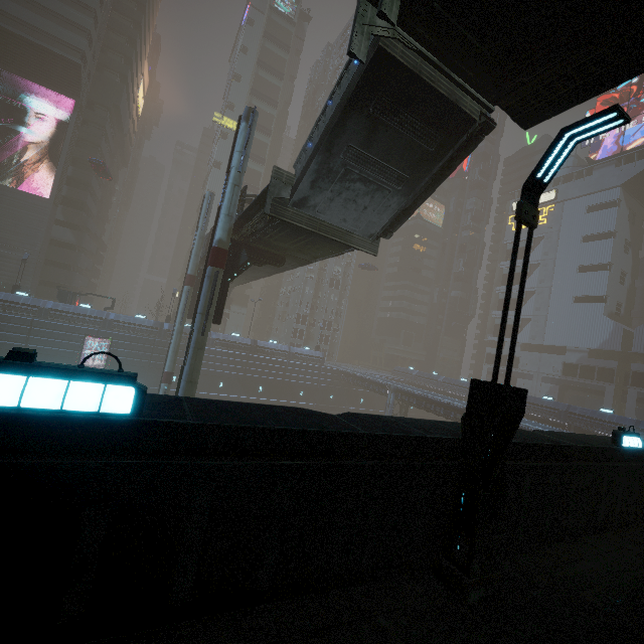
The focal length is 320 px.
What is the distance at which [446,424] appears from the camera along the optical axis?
6.58 metres

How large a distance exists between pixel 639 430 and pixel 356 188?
3871 cm

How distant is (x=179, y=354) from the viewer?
41.6 m

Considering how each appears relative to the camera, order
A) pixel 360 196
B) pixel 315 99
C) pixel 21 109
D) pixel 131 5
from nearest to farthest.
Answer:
pixel 360 196
pixel 131 5
pixel 21 109
pixel 315 99

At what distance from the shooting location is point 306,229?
44.1 ft

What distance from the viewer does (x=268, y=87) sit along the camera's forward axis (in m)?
63.3

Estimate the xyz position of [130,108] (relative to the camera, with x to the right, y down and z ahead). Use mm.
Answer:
(-34156, -38101, 57375)

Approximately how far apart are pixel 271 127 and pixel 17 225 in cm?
4506

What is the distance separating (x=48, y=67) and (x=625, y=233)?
95.8 m

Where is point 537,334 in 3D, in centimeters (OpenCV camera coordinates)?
(4416, 257, 6588)

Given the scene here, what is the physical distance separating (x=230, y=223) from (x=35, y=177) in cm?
6448

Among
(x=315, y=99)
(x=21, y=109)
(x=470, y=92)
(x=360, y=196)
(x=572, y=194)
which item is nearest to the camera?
(x=470, y=92)

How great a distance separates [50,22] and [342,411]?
217 feet

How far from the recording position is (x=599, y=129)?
4.53m

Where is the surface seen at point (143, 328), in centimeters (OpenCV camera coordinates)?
(-2217, 81, 3997)

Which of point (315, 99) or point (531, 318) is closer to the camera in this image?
point (531, 318)

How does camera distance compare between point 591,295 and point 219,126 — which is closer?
point 591,295

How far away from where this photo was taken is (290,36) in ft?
213

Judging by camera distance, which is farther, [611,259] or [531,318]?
[531,318]

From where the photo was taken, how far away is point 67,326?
36094mm

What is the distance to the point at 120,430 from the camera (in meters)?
3.14

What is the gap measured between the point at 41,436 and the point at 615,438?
1172 cm

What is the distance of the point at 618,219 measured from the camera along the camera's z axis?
58781mm
